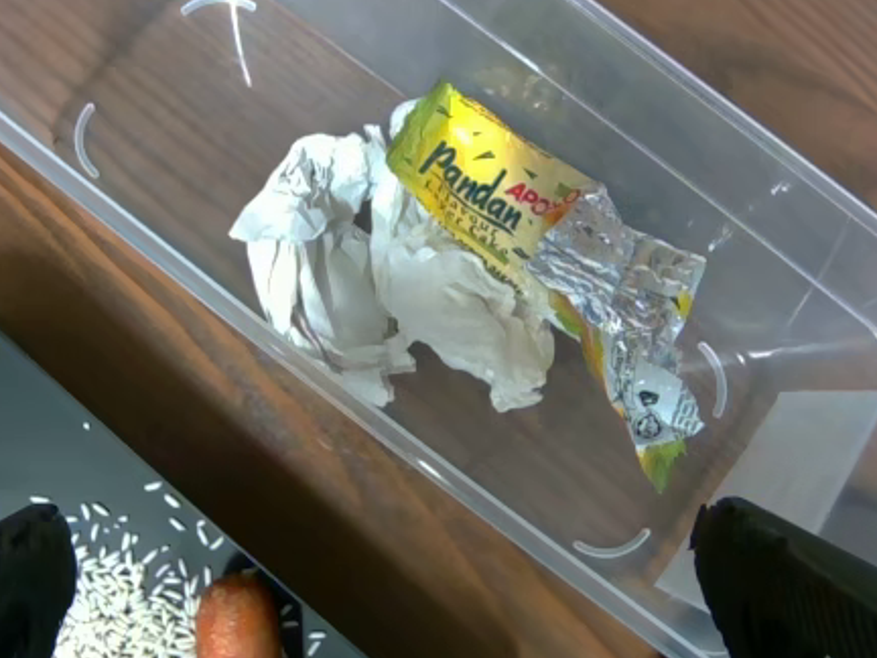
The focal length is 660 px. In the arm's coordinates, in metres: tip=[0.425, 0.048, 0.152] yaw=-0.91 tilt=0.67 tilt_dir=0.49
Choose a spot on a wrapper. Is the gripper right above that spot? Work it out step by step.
Wrapper: pixel (508, 183)
Where the gripper would land: (321, 476)
Error right in the image ≈ 0.064 m
Error up in the image ≈ 0.105 m
Image right, in the arm's axes = (cos(yaw), sin(yaw)) = (cos(-0.91), sin(-0.91)) = (0.614, -0.790)
Image up, in the arm's axes = (-sin(yaw), cos(yaw)) = (0.790, 0.614)
Move = error right × image right + error up × image up = 0.064 × (0.614, -0.790) + 0.105 × (0.790, 0.614) = (0.122, 0.014) m
Target = tip + move = (0.425, 0.048) + (0.122, 0.014) = (0.547, 0.062) m
Distance to move = √(0.122² + 0.014²) = 0.123 m
Lined up (within 0.02 m)? 0.123 ≥ 0.02, so no
